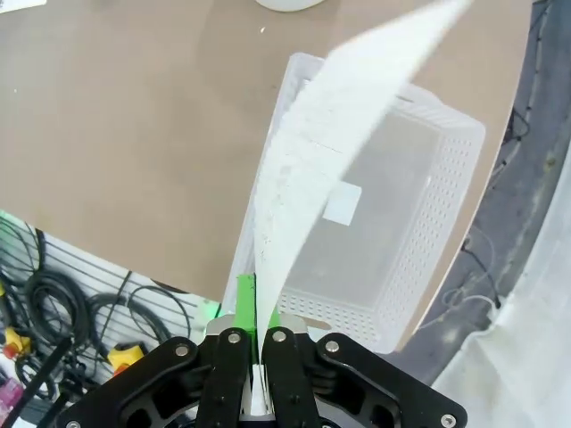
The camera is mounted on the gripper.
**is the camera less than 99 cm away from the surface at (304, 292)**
Yes.

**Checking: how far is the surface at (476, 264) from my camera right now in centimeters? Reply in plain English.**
Seen from the camera, the surface at (476, 264) lies at a depth of 133.6 cm.

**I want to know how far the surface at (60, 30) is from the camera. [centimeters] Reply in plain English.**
The camera depth at the surface at (60, 30) is 32.9 cm.

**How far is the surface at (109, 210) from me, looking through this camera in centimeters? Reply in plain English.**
The depth of the surface at (109, 210) is 40.5 cm.

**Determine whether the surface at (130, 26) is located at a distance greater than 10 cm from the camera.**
Yes.

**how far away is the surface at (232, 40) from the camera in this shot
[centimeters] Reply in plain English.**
From the lens, the surface at (232, 40) is about 33.9 cm away.

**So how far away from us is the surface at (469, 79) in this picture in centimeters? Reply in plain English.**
The z-distance from the camera to the surface at (469, 79) is 34.0 cm.

